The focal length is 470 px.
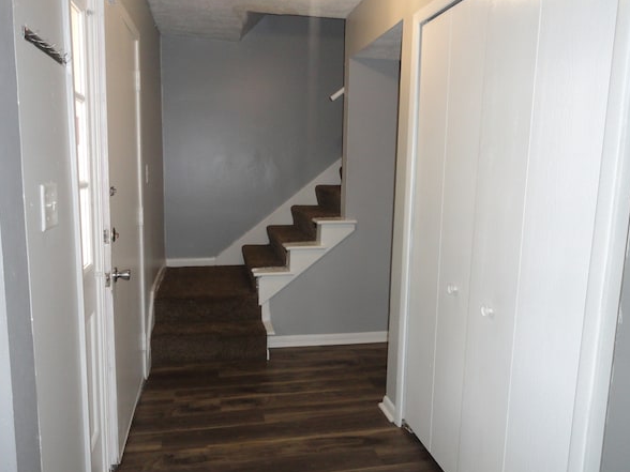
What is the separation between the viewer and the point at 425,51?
2170mm

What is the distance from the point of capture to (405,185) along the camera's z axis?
240cm

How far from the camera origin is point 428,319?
2.19 m

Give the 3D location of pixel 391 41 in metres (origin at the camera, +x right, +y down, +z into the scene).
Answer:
(0.46, -1.17, 2.82)

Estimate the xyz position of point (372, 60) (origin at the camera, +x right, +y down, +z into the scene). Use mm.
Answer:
(395, -1213, 3242)

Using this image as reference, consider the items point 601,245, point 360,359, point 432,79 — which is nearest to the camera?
point 601,245

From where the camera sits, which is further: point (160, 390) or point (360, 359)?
point (360, 359)

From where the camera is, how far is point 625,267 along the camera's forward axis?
115 cm

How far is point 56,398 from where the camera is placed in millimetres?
1258

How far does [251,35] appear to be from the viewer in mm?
4153

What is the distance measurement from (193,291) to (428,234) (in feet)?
6.63

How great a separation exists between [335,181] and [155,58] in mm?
1910

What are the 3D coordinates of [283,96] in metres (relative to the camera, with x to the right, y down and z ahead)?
(-0.29, -1.28, 4.32)

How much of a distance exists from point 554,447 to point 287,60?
149 inches

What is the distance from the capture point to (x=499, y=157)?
5.24 feet

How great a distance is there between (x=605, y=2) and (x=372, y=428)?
2.10 m

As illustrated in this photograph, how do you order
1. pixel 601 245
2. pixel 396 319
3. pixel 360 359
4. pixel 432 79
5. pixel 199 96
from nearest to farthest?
pixel 601 245 < pixel 432 79 < pixel 396 319 < pixel 360 359 < pixel 199 96

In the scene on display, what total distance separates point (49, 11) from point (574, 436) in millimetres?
1784

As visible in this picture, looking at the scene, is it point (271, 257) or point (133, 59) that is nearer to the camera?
point (133, 59)

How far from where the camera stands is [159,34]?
152 inches

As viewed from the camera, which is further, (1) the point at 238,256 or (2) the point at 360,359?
(1) the point at 238,256

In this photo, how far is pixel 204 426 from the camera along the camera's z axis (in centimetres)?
245

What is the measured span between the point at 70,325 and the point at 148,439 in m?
1.16
